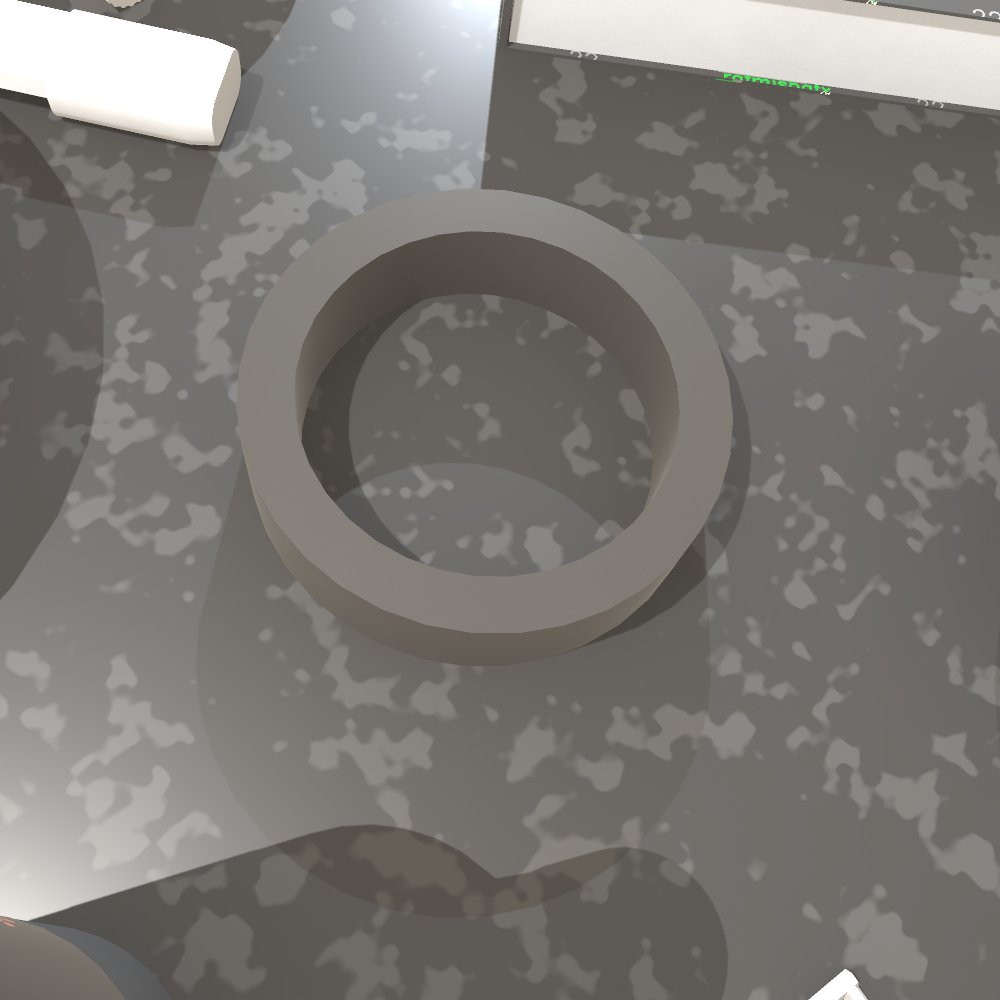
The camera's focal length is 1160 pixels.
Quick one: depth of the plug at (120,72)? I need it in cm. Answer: 25.9 centimetres
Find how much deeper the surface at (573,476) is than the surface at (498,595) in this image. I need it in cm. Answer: 3.7 centimetres
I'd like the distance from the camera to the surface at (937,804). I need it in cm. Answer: 23.0 centimetres
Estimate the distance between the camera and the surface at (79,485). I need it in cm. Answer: 23.7 centimetres
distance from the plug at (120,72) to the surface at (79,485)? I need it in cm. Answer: 9.5 centimetres
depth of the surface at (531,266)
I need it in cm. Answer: 25.1 centimetres
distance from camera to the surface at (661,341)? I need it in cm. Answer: 23.6 centimetres
